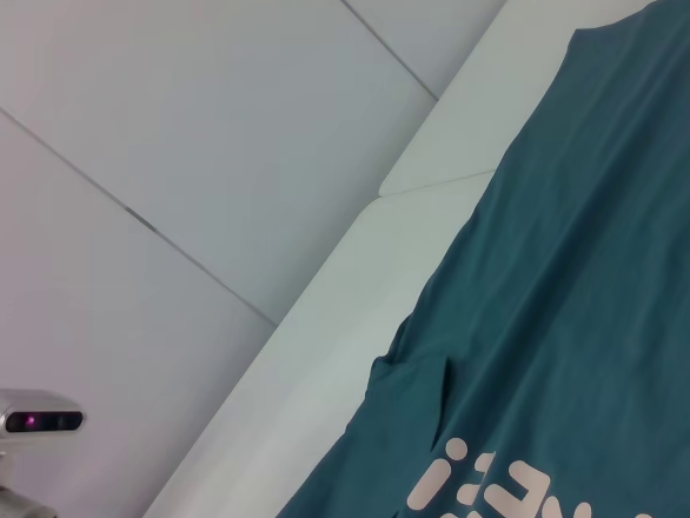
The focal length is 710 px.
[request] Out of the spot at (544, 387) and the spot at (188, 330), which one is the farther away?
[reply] The spot at (188, 330).
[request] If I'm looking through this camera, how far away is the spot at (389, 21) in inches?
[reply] 37.8 in from the camera.
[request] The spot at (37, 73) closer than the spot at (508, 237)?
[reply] No.
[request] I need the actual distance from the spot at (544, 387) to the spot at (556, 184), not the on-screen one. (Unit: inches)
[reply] Roughly 8.1 in in a straight line.
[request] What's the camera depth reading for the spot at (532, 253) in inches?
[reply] Estimated at 21.1 in.
